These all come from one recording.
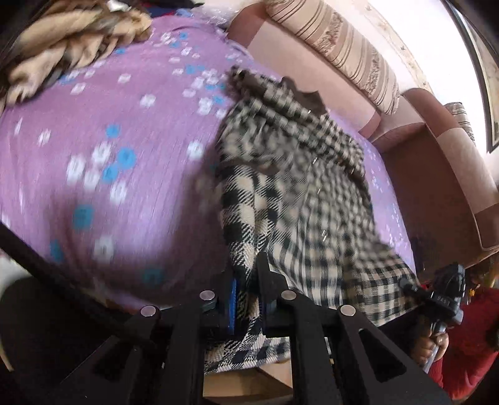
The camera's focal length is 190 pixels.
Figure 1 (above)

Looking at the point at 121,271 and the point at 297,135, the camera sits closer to the point at 121,271.
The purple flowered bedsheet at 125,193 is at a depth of 16.6 centimetres.
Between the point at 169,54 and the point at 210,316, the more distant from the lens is the point at 169,54.
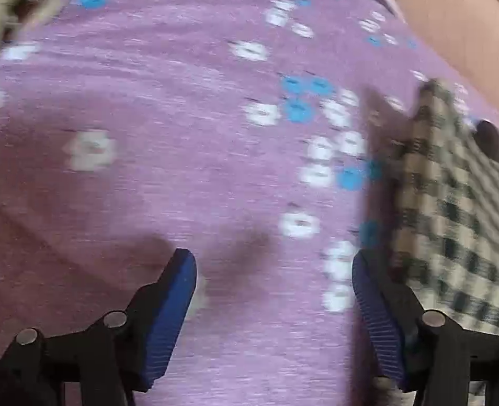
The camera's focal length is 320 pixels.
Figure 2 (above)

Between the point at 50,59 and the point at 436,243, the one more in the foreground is the point at 50,59.
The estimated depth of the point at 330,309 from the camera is 17.8 centimetres.
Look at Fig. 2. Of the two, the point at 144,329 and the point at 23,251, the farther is the point at 23,251.
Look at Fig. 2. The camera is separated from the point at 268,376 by 14.8 centimetres.
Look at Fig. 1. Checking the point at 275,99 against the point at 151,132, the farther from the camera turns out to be the point at 275,99.
